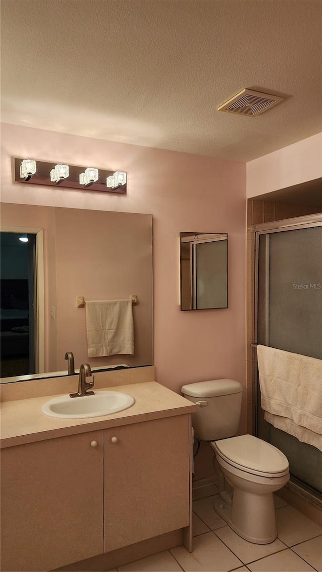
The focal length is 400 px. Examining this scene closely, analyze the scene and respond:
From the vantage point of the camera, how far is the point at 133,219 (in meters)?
2.51

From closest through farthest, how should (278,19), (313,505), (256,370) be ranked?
1. (278,19)
2. (313,505)
3. (256,370)

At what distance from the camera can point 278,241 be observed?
2715 mm

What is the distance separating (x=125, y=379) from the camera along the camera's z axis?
2.48 meters

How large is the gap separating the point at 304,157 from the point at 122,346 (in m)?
1.62

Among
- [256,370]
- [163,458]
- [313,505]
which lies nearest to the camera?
[163,458]

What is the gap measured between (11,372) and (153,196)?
1371mm

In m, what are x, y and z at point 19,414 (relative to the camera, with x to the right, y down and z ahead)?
(-0.69, 0.63, 1.95)

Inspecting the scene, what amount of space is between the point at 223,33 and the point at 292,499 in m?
2.68

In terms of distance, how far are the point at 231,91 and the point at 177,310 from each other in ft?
4.57

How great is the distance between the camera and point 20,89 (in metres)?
1.82

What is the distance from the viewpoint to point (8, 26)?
4.54 ft

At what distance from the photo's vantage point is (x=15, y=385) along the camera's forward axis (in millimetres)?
2170

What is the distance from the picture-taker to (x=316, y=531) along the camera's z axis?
7.72ft

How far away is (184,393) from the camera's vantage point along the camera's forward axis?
2.62 m

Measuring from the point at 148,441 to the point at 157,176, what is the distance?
1617 mm

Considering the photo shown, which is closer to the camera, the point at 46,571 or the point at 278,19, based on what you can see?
the point at 278,19

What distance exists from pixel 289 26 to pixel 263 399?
2159 mm

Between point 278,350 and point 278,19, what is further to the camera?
point 278,350

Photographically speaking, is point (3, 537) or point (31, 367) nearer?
point (3, 537)

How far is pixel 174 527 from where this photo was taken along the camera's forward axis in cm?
208

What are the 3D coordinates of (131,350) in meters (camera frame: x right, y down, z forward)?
(-0.19, 0.41, 2.52)

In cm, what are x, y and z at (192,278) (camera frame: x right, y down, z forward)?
(21, -5, 273)
